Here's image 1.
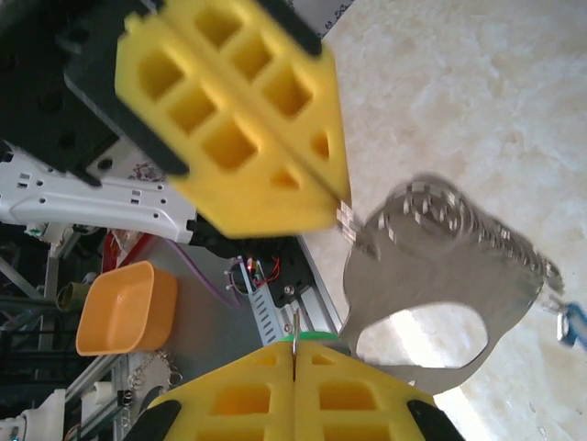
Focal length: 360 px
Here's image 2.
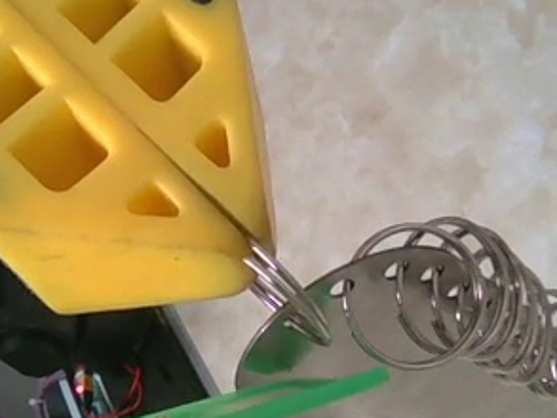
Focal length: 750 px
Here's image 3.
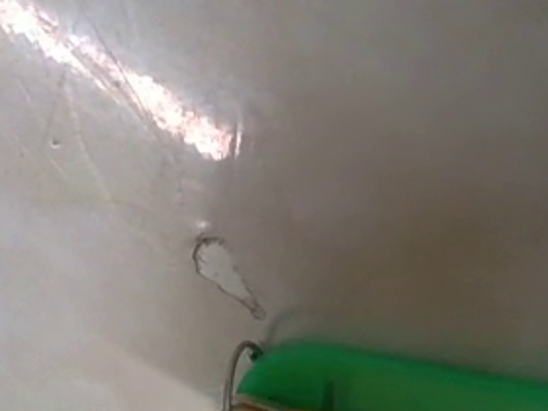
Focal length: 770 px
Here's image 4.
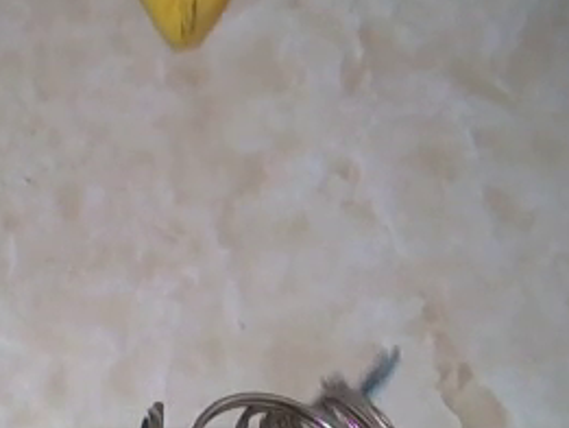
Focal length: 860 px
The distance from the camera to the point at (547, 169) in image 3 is 8 centimeters.
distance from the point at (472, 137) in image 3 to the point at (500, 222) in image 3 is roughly 1 centimeter
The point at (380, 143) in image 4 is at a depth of 53 centimeters.
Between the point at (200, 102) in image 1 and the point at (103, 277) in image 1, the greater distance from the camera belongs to the point at (103, 277) in image 1.
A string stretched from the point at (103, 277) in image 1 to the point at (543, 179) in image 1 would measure 78 centimeters.
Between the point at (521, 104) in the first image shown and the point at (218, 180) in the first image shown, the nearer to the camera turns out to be the point at (218, 180) in the first image shown.
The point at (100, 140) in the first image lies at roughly 12 centimeters from the camera.
